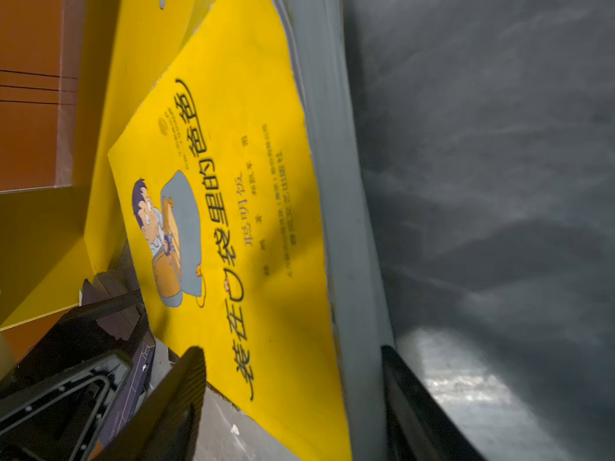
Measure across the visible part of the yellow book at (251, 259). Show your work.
Real size ≈ 15.7 cm
Opposite edges: (212, 8), (280, 441)
Size in pixels = √((280 - 212)² + (441 - 8)²) = 438 px
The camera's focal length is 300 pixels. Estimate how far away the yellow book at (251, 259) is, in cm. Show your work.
Depth = focal length · real size / size in pixels = 300 · 15.7 / 438 = 10.8 cm
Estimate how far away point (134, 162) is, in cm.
19.1
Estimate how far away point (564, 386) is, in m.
0.08
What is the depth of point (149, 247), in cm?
19.8
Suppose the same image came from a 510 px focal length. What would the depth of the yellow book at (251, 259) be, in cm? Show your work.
Depth = focal length · real size / size in pixels = 510 · 15.7 / 438 = 18.3 cm
